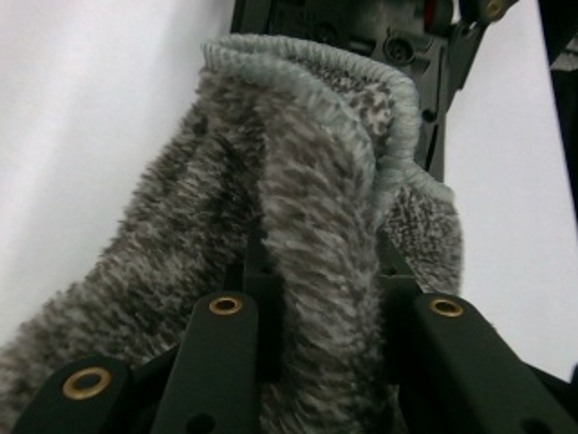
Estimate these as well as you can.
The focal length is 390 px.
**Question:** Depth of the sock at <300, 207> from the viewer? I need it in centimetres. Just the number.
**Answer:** 7.9

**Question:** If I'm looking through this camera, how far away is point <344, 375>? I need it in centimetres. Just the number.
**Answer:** 7.3

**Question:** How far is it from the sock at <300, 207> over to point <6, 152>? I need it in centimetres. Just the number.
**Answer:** 12.7

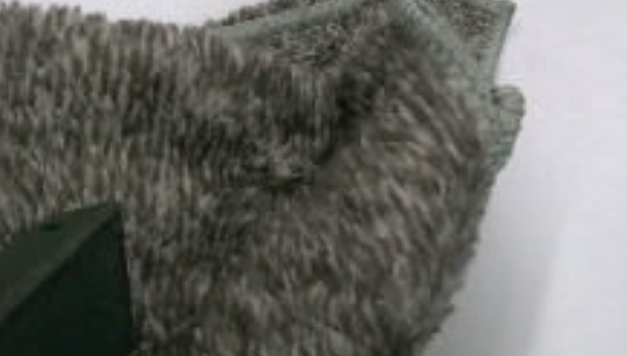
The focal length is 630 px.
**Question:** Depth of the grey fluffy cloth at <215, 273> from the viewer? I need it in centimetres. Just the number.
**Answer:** 12.2

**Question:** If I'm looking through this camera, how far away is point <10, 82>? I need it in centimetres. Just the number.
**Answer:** 11.9

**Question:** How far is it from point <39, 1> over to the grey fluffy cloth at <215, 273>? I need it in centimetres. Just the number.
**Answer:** 11.9

